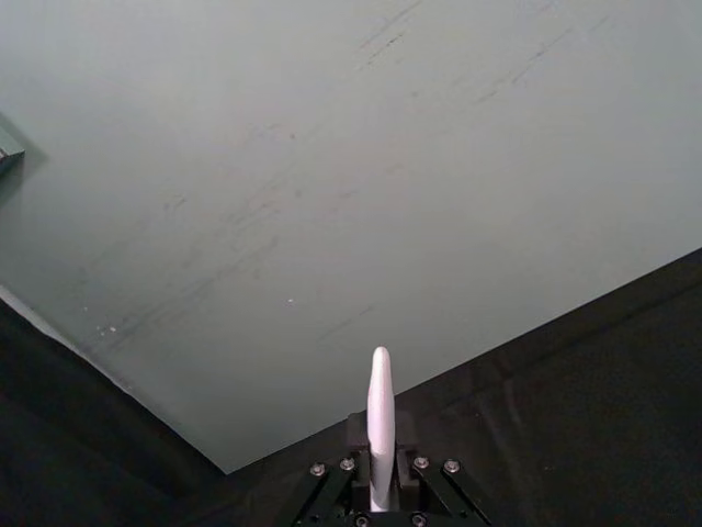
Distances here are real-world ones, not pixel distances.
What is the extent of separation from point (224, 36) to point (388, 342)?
54.1cm

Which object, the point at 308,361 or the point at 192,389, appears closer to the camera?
the point at 308,361

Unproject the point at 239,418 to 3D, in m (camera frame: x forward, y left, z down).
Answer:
(0.890, 0.228, 0.319)

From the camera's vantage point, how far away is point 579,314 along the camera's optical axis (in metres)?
0.367

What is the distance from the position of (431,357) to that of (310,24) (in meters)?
0.567

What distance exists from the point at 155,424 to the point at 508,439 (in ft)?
2.547

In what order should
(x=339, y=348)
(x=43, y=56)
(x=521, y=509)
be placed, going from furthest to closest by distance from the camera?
1. (x=339, y=348)
2. (x=43, y=56)
3. (x=521, y=509)

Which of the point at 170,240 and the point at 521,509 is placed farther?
the point at 170,240

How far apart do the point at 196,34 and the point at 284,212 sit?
27.0 centimetres

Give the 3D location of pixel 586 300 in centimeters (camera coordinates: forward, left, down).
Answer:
(71.2, -39.1, 5.9)

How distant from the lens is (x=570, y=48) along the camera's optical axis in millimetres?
552

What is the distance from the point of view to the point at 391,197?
656 millimetres

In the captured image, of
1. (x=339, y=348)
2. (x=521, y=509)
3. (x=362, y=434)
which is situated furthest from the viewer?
(x=339, y=348)

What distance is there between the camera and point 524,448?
0.306 m

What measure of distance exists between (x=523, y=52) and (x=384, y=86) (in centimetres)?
18.5

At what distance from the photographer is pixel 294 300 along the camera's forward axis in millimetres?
750

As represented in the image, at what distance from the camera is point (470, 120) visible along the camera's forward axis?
600 millimetres

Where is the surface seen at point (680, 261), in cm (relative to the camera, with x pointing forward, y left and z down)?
(34.7, -26.8, -0.2)

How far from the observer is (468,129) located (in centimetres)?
60.5

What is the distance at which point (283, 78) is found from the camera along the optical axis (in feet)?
1.939

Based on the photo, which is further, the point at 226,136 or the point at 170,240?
the point at 170,240

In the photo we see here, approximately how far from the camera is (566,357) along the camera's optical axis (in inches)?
13.49

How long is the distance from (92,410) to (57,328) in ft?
0.555
